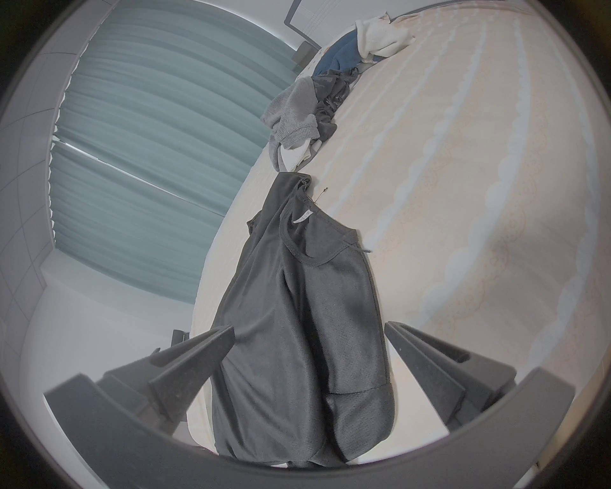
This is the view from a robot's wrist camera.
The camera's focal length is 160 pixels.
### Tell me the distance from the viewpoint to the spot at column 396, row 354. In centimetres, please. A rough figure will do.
The camera is 9cm from the spot at column 396, row 354.

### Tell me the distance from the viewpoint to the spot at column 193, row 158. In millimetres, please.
1186mm.

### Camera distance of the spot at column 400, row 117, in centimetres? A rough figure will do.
About 16cm from the camera.

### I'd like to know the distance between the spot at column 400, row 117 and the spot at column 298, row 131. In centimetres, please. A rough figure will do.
Approximately 18cm.

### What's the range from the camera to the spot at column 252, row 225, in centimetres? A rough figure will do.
About 41cm.

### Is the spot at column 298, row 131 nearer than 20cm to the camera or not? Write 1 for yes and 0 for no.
0

